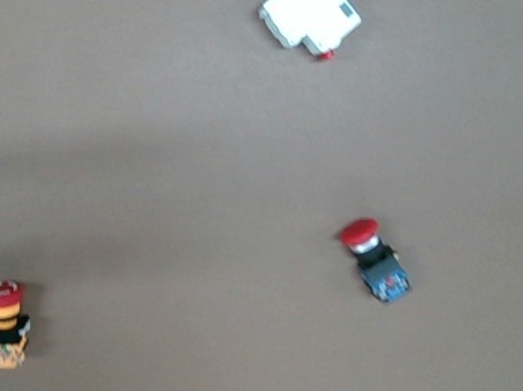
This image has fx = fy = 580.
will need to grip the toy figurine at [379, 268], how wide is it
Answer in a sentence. The estimated width of the toy figurine at [379, 268] is 0.038 meters.
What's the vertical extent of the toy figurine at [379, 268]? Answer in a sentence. The toy figurine at [379, 268] rises 0.031 meters from the table.
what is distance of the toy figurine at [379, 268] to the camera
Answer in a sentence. The toy figurine at [379, 268] sits 0.551 meters from the camera.
